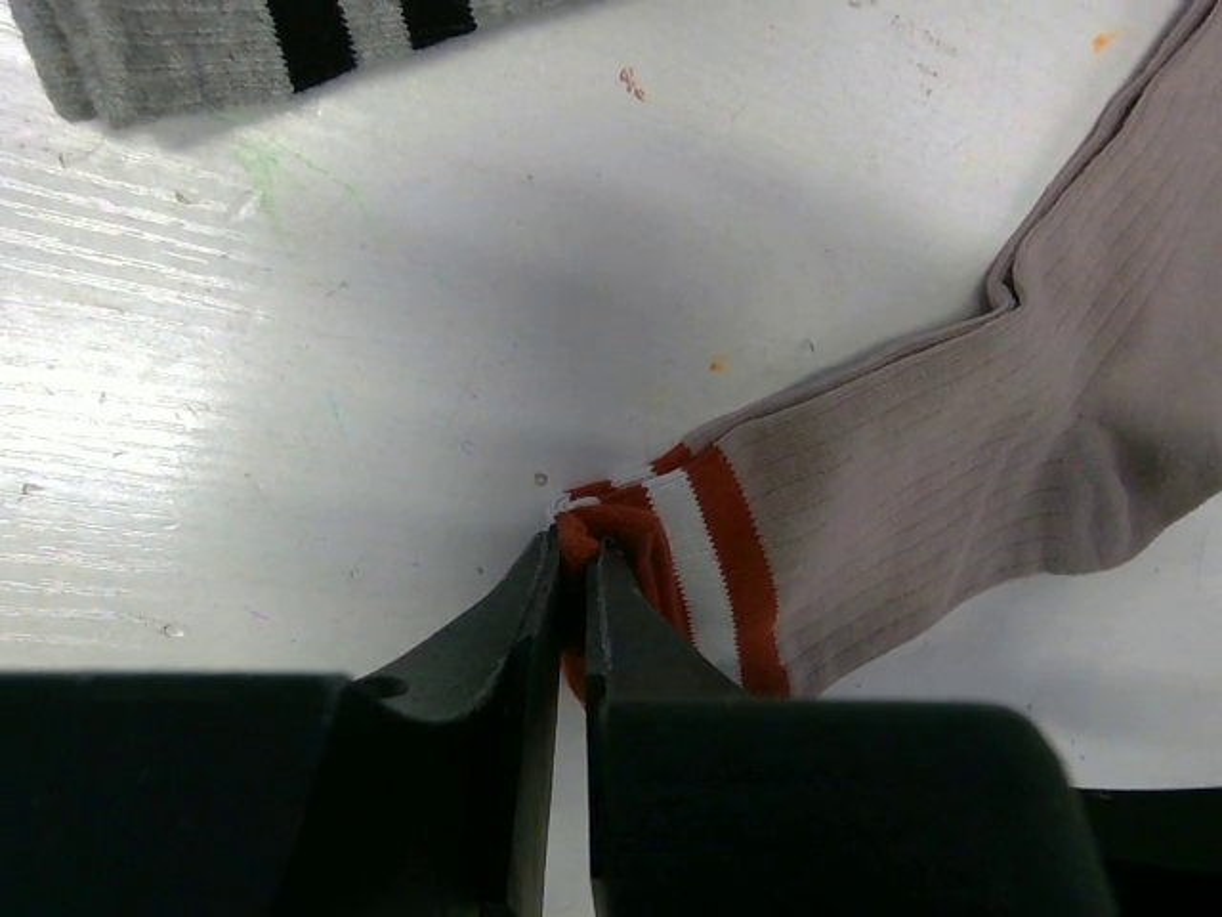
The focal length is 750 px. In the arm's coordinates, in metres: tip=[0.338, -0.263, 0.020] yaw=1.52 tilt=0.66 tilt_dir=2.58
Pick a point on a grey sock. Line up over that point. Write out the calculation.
Grey sock: pixel (121, 62)
Going straight down, the gripper lands at: (564, 533)
Offset right in the image ≈ -0.063 m
Offset up in the image ≈ 0.082 m
Image right, in the arm's axes = (cos(yaw), sin(yaw)) = (cos(1.52), sin(1.52)) = (0.051, 0.999)
Image up, in the arm's axes = (-sin(yaw), cos(yaw)) = (-0.999, 0.051)
Move = offset right × image right + offset up × image up = -0.063 × (0.051, 0.999) + 0.082 × (-0.999, 0.051) = (-0.085, -0.059) m
Target = tip + move = (0.338, -0.263) + (-0.085, -0.059) = (0.253, -0.322) m
Distance to move = √((-0.085)² + (-0.059)²) = 0.103 m
Already lined up (within 0.02 m)? 0.103 ≥ 0.02, so no
